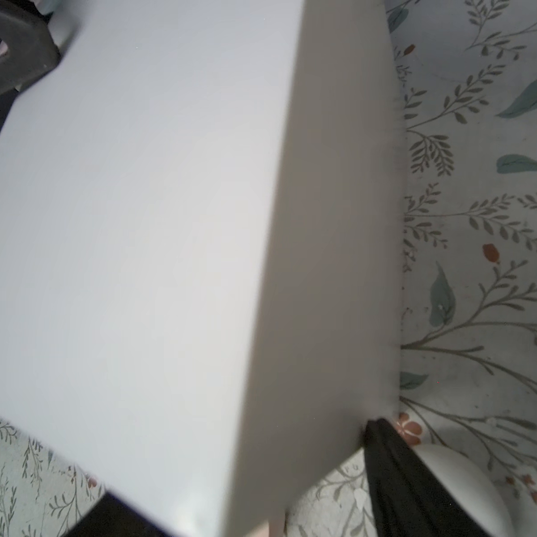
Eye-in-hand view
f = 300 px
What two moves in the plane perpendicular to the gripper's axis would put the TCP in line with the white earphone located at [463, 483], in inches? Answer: 3.0 inches right, then 1.8 inches down.
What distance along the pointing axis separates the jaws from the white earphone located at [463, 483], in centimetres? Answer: Approx. 1.2 centimetres.
